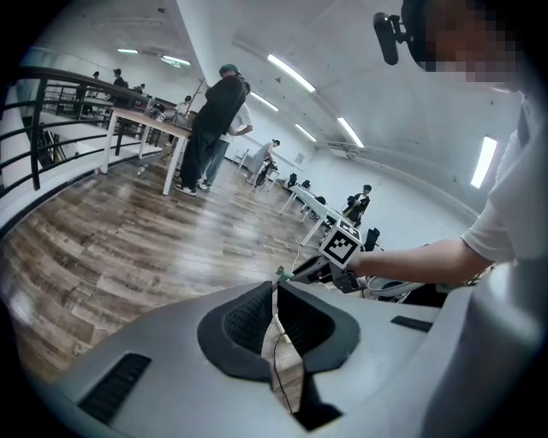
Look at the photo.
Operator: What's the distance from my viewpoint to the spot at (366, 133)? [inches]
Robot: ~133.6in
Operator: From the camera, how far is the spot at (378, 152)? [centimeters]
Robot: ~345.9cm
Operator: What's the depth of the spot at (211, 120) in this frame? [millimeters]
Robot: ~1118mm
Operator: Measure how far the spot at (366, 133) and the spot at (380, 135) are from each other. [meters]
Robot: ~0.550m
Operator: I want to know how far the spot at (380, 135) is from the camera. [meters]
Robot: ~2.968m
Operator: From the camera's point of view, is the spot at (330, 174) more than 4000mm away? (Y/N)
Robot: Y
